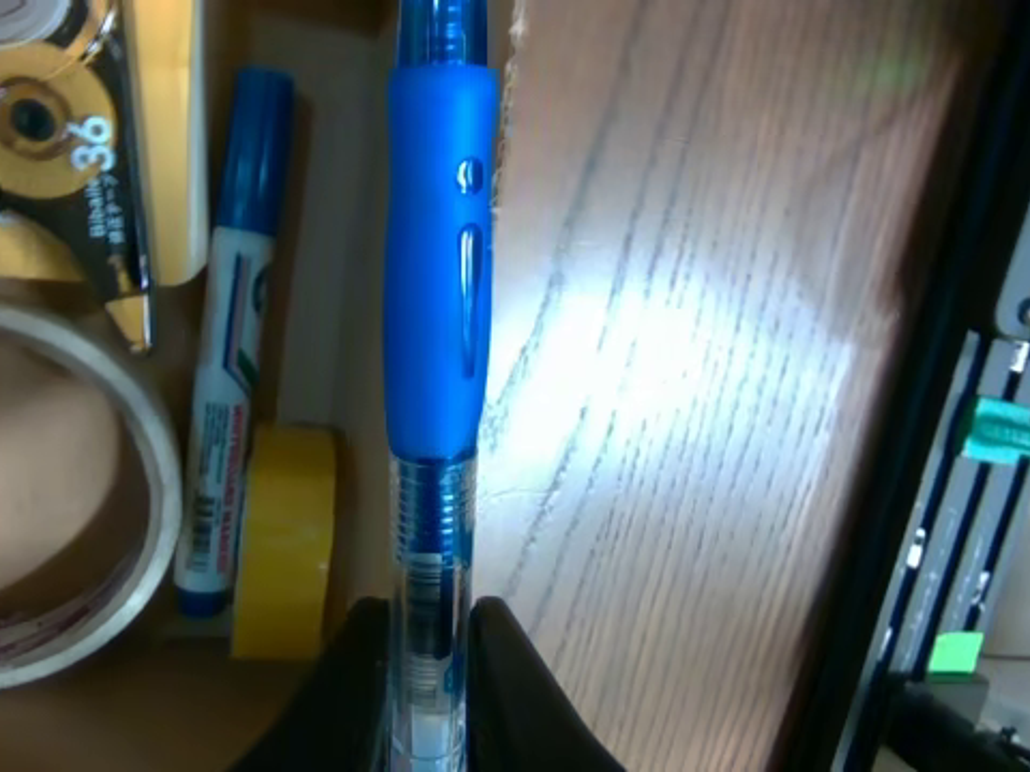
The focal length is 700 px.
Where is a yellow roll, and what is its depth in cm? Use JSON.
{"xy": [286, 539], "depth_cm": 15.3}
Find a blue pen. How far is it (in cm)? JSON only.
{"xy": [436, 279], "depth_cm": 7.3}
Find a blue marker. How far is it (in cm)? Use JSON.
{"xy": [219, 365], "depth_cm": 17.1}
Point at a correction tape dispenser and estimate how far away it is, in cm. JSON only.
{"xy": [33, 129], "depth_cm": 13.3}
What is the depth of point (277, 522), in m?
0.15
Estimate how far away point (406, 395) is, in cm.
7.8
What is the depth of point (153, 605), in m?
0.19
